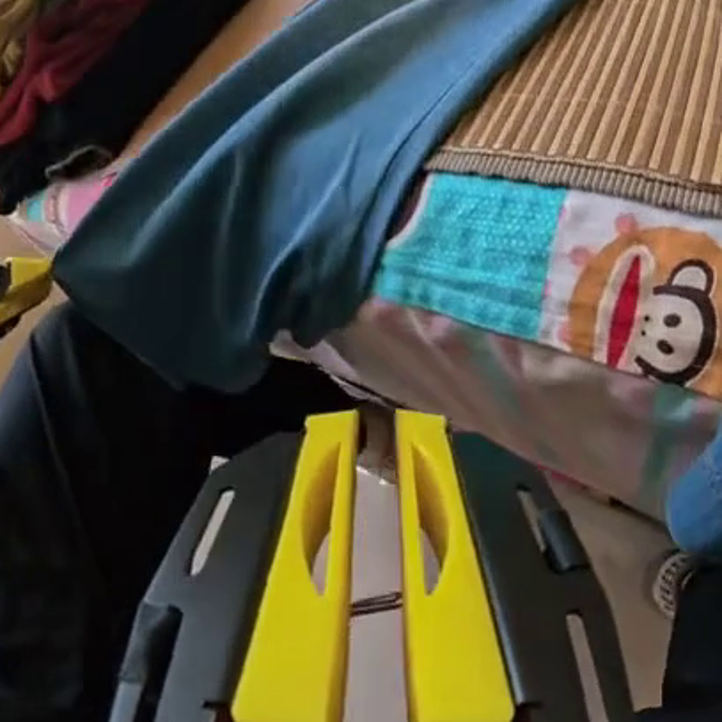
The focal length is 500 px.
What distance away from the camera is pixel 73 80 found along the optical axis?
455mm

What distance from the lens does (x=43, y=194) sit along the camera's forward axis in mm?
640

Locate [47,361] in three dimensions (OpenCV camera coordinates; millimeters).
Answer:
(-286, -8, 406)

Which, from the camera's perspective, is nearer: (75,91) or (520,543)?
(520,543)

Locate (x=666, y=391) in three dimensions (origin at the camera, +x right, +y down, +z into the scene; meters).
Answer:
(0.122, 0.009, 0.178)

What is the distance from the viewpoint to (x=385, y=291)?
0.256 m

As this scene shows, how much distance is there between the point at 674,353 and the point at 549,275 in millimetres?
59

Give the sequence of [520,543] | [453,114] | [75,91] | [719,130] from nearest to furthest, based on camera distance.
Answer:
[520,543]
[719,130]
[453,114]
[75,91]

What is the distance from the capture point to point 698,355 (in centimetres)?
16.4

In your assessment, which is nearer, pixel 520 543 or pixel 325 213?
pixel 520 543

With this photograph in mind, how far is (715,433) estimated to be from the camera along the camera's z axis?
0.565 ft

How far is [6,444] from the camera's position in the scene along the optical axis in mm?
360

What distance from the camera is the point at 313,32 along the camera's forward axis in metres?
0.280

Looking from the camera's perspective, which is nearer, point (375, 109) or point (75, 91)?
point (375, 109)

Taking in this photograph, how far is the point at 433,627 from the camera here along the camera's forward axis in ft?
0.218

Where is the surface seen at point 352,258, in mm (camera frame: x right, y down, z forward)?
(-5, -53, 255)

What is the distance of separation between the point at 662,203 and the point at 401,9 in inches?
7.58

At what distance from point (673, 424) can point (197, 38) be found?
2.037ft

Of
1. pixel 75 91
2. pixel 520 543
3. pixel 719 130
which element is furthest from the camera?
pixel 75 91

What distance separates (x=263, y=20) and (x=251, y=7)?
8.4cm

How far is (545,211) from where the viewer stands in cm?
19.6

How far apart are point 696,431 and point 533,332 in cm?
8.2

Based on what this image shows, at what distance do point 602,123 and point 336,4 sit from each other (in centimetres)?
19.1
